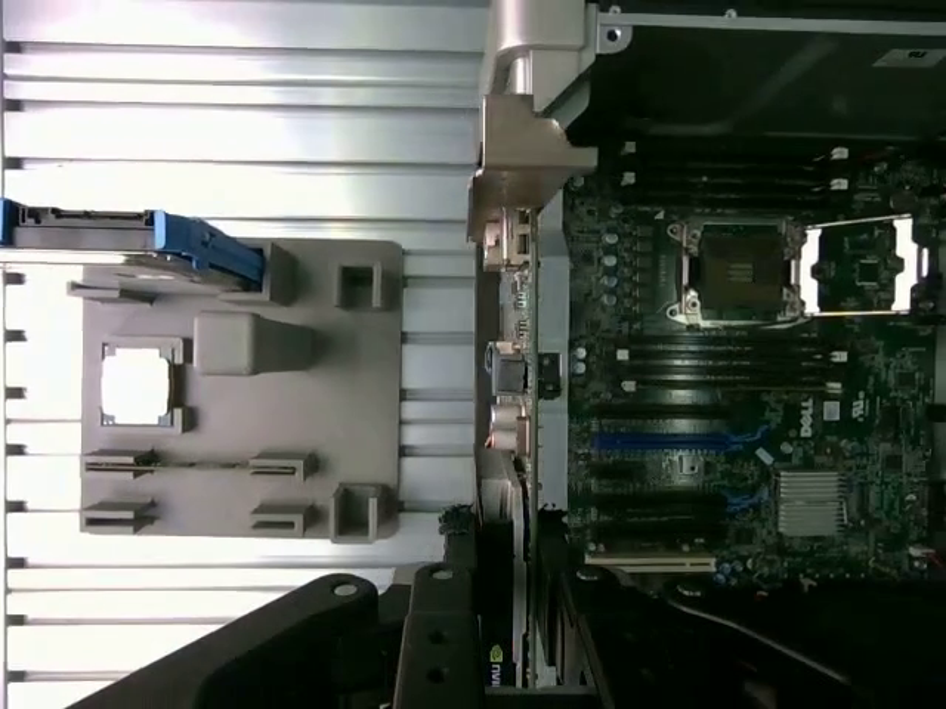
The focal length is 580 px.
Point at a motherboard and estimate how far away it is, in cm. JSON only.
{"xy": [757, 281], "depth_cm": 39.4}
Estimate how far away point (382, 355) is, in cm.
40.2
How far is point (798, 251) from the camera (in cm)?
39.2
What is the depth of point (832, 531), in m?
0.40
